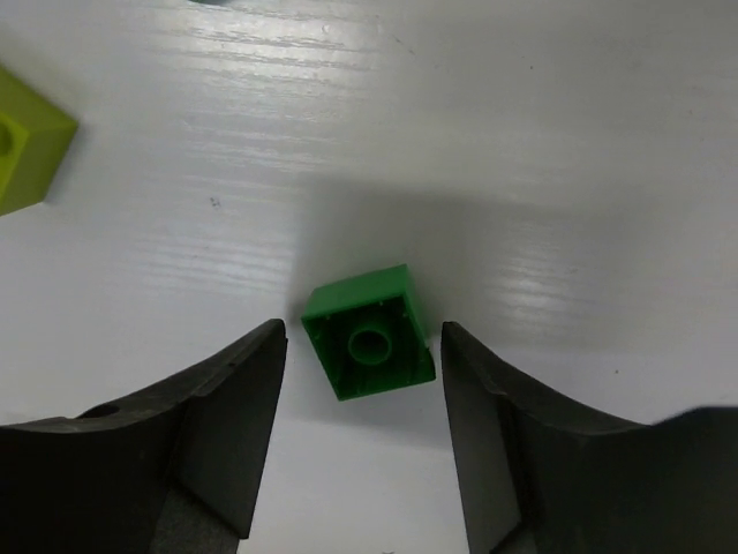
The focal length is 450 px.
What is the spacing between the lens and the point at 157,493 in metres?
0.067

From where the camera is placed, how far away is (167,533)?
0.074 m

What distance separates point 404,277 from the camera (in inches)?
5.25

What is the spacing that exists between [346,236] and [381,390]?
0.159 feet

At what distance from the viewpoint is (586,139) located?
0.409 feet

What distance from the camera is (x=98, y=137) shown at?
134 mm

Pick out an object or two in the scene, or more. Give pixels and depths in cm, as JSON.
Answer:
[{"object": "dark green lego", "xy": [369, 335], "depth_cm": 13.9}]

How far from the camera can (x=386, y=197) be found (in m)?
0.136

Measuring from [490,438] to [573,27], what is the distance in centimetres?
10.2

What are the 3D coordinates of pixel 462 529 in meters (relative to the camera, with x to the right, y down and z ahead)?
(0.036, 0.110, 0.194)

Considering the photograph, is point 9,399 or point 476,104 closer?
point 476,104

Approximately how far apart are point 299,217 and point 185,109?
45mm

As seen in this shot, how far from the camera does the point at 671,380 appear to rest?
0.508 feet

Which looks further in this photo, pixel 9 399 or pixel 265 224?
pixel 9 399

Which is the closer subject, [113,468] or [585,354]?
[113,468]

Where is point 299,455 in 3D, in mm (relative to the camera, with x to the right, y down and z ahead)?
(-32, 73, 182)

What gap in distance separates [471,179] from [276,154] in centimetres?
5.7

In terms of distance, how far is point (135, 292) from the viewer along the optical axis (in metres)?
0.156
